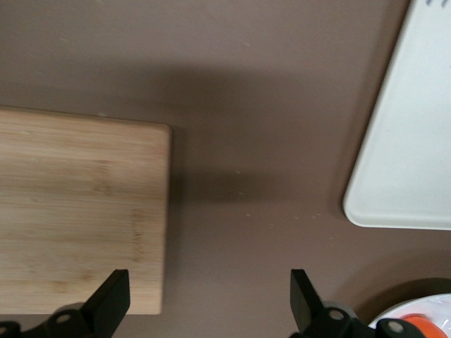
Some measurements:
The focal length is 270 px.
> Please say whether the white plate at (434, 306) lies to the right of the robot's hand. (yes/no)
Yes.
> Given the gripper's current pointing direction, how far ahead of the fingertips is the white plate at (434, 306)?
22 cm in the pointing direction.
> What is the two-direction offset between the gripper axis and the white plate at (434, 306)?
Move 31 cm to the right and 15 cm down.
